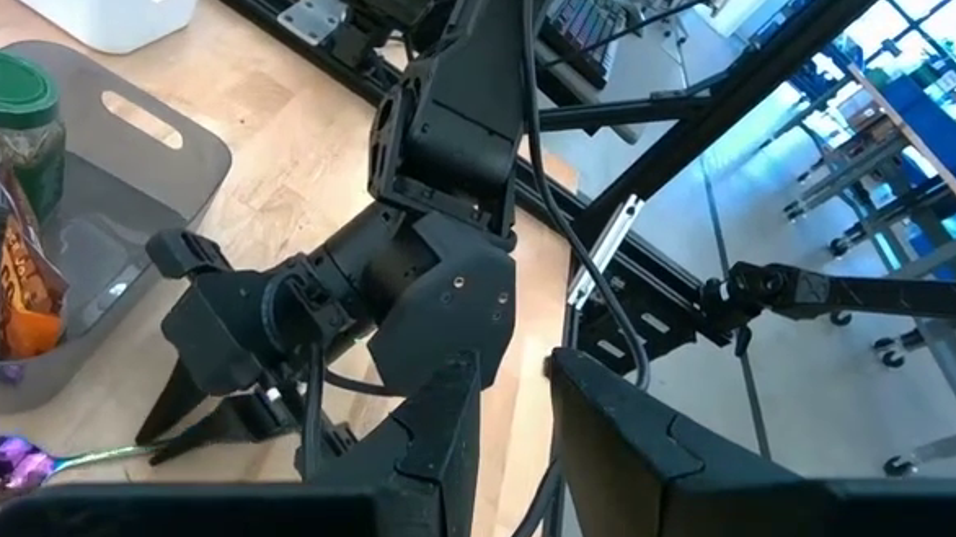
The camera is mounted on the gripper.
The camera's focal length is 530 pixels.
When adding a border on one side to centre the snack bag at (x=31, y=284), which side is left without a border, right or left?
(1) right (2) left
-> 1
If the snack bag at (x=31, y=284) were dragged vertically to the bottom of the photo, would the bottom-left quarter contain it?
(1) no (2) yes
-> 2
